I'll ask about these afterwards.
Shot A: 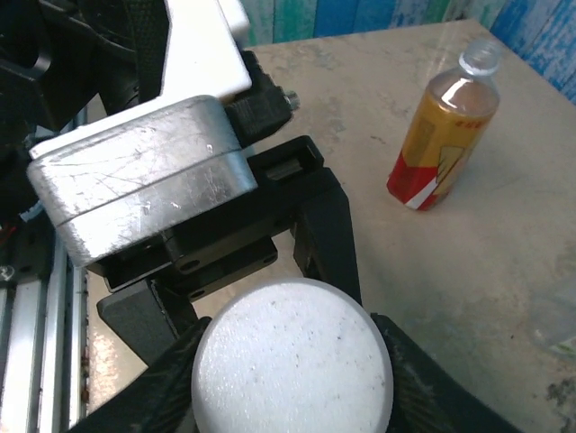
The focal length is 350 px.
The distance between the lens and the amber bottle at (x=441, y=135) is three hundred twenty-two millimetres.
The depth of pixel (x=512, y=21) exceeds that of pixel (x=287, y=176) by four hundred eighty-four millimetres.
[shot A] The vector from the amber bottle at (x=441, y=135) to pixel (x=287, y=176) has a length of two hundred thirty-four millimetres.
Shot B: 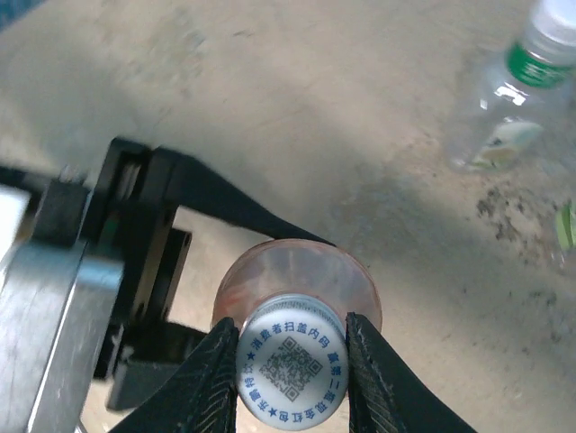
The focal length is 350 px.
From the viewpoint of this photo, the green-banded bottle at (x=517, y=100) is two hundred thirty-seven millimetres away.
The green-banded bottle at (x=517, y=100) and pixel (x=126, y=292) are two hundred sixty-four millimetres apart.
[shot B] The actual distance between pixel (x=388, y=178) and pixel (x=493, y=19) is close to two hundred twenty-eight millimetres.
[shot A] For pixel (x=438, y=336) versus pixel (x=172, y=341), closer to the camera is pixel (x=172, y=341).
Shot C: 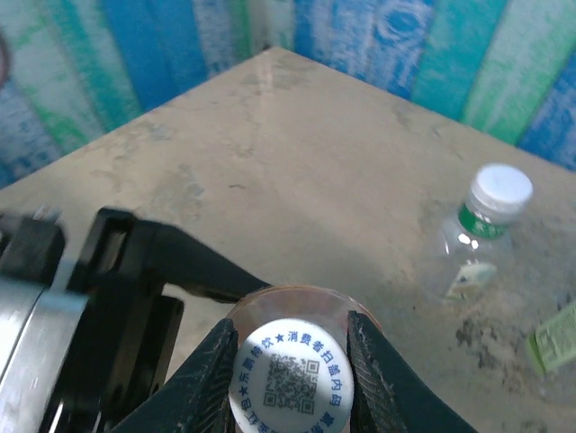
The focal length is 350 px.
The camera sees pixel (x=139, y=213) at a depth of four hundred seventy-three millimetres.
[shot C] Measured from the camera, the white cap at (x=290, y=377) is seventy-four millimetres away.
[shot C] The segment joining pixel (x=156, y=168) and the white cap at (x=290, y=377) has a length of five hundred three millimetres.
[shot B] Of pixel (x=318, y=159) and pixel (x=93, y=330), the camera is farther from pixel (x=318, y=159).
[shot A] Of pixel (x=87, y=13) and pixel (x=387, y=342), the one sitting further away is pixel (x=87, y=13).
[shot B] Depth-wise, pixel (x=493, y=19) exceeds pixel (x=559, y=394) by one hundred twenty-one millimetres.
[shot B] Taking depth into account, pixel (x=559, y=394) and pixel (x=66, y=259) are three hundred forty-two millimetres apart.
